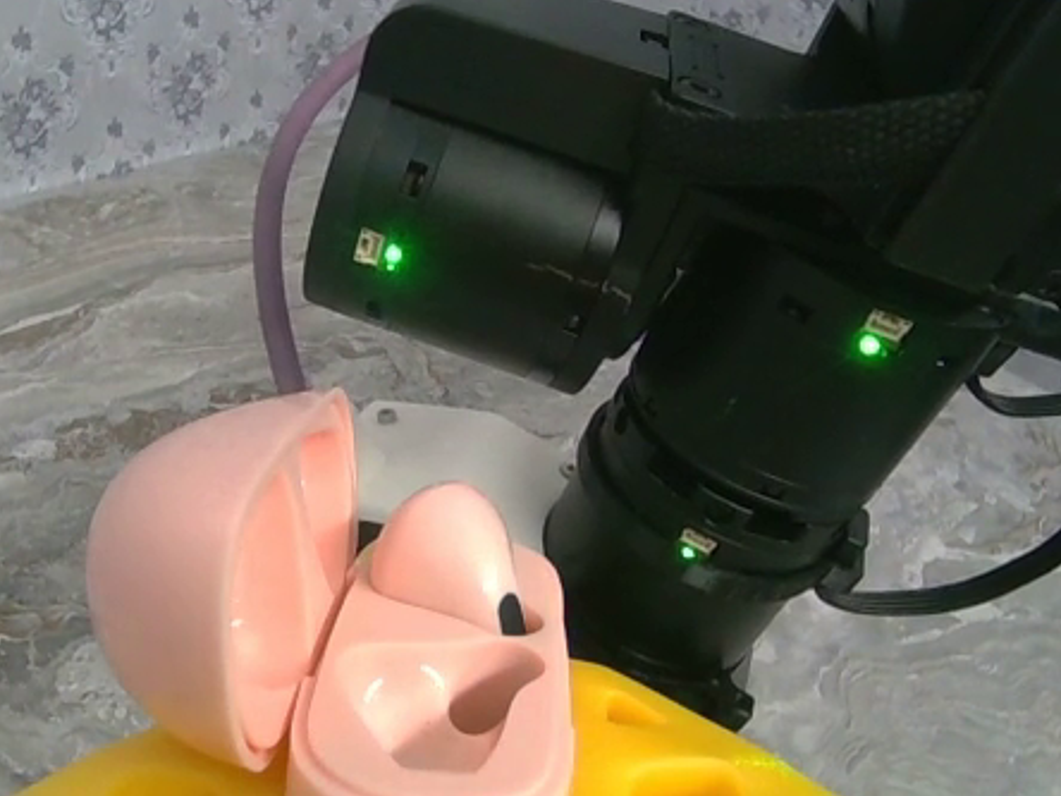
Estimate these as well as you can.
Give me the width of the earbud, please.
1.2 centimetres
